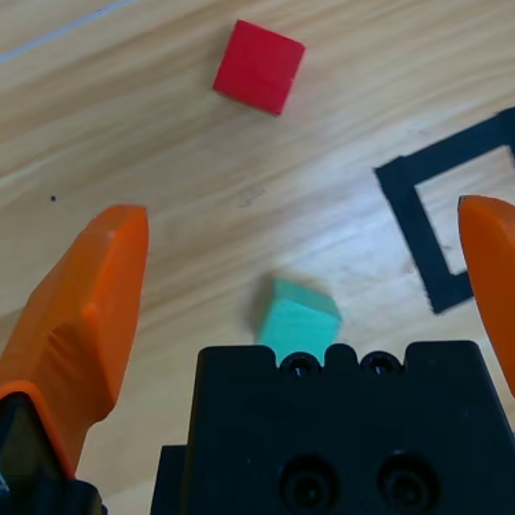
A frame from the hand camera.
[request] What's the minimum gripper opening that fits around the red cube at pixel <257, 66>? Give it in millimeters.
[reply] Around 41 mm
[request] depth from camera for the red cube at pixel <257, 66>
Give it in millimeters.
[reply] Around 288 mm
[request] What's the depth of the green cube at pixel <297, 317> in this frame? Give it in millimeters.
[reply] Around 302 mm
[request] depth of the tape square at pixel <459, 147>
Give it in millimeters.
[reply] Around 335 mm
